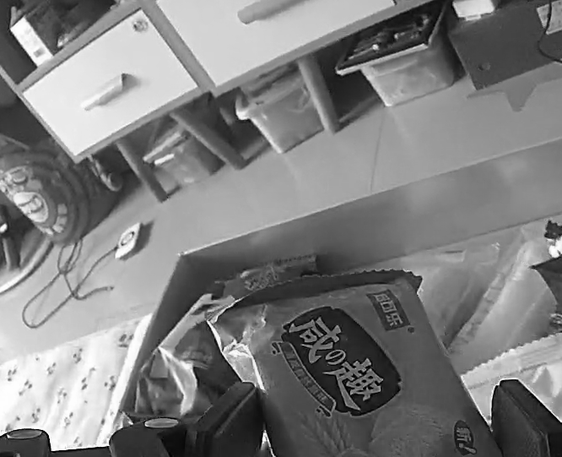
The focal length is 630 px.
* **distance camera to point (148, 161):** 4 feet
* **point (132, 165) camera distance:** 4 feet
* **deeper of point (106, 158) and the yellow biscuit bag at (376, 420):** Point (106, 158)
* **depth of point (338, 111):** 4 feet
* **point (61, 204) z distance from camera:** 5 feet
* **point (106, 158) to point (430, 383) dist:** 4 feet
